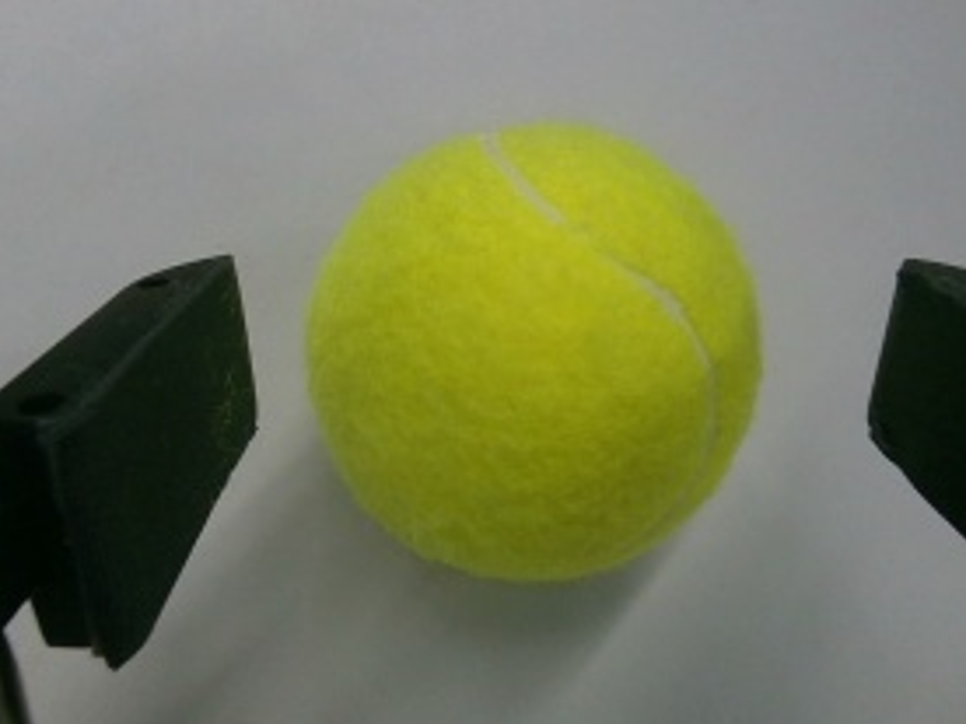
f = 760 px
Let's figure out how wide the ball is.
6.0 cm.
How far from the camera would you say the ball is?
8.5 cm.
